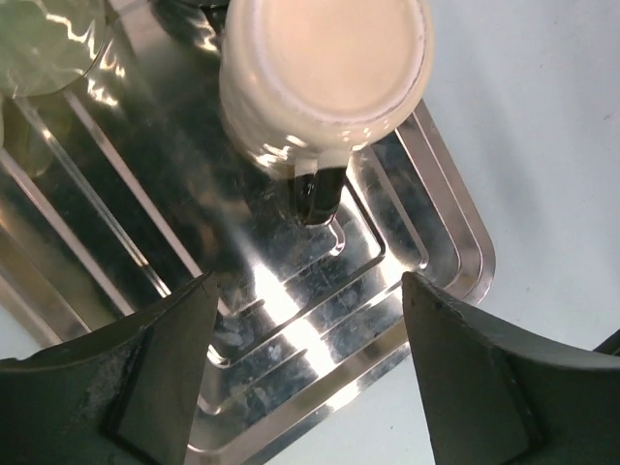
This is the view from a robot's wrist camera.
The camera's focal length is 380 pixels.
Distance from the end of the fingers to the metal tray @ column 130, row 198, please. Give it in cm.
12.3
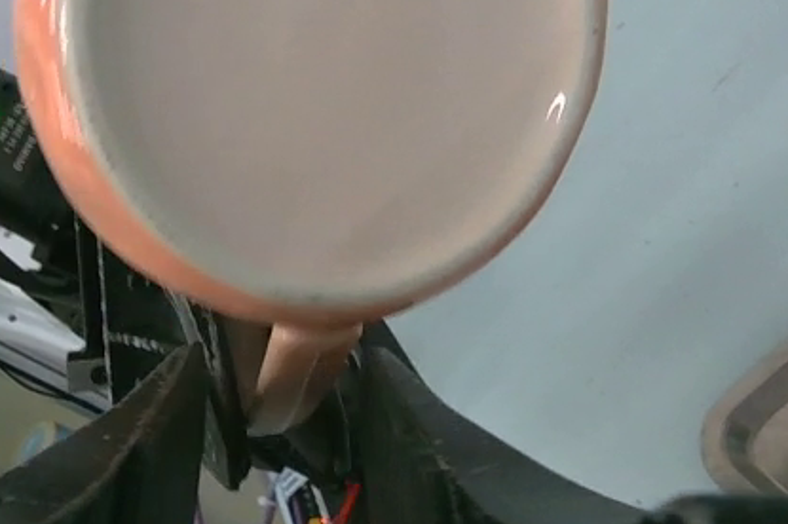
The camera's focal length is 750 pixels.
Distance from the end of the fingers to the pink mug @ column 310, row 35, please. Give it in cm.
7.4
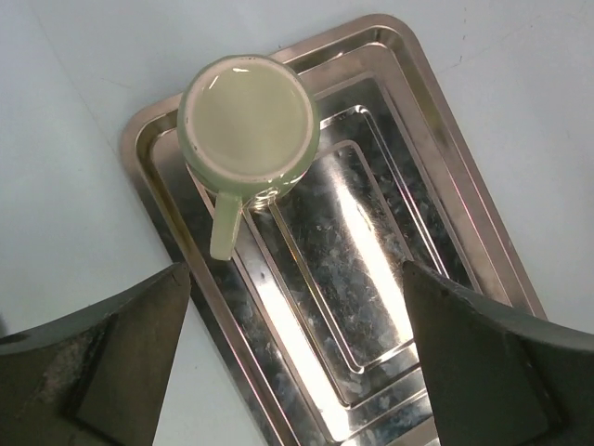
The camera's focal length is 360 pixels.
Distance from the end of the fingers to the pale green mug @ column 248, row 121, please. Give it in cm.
9.8
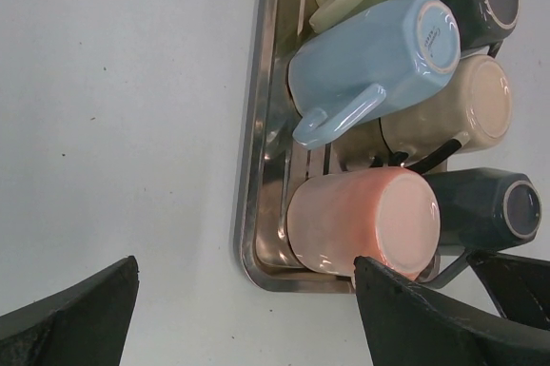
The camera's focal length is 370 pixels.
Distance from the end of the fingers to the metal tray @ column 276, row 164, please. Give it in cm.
17.7
